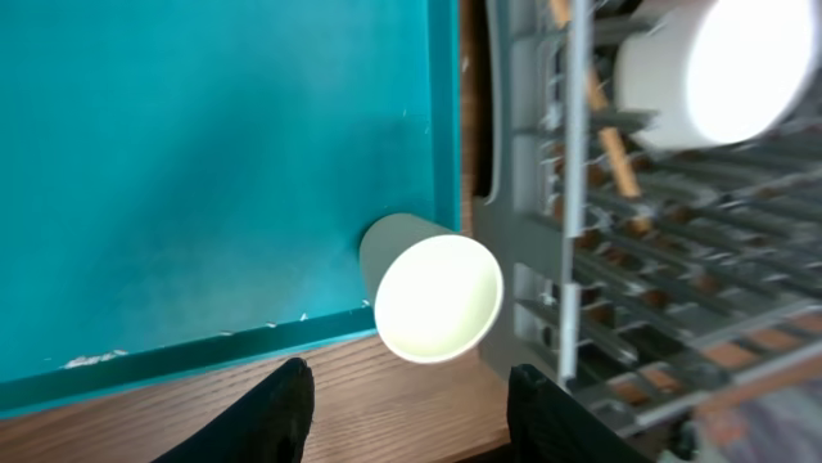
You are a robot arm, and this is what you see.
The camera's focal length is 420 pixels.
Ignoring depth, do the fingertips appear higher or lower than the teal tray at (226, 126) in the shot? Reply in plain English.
In the shot, the fingertips appear lower than the teal tray at (226, 126).
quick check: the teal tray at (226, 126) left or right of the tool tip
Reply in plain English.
From the hand's current position, the teal tray at (226, 126) is to the left.
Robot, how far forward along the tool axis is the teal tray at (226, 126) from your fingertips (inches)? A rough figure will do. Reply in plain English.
The forward distance from the fingertips along the tool axis to the teal tray at (226, 126) is 7 in.
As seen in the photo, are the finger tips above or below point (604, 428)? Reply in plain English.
The finger tips appear above point (604, 428) in the photo.
